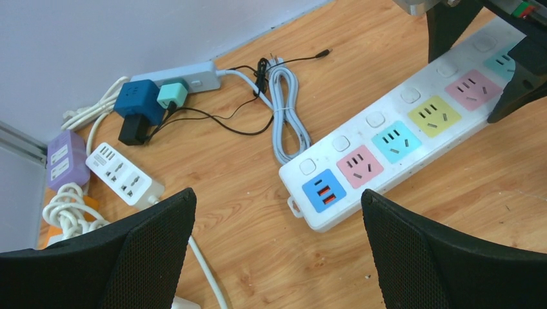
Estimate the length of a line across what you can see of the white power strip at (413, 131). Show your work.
Physical size ≈ 7.9 cm
Edge pixels: (387, 93), (433, 159)
Size in pixels = sqrt((433 - 387)^2 + (159 - 93)^2) = 80 px
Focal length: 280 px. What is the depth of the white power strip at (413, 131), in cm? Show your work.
Depth = focal length * physical size / size in pixels = 280 * 7.9 / 80 = 27.6 cm
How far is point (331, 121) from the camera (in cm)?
41.1
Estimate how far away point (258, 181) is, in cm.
39.6
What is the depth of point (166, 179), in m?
0.444
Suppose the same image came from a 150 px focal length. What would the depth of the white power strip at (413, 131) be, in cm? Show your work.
Depth = focal length * physical size / size in pixels = 150 * 7.9 / 80 = 14.8 cm
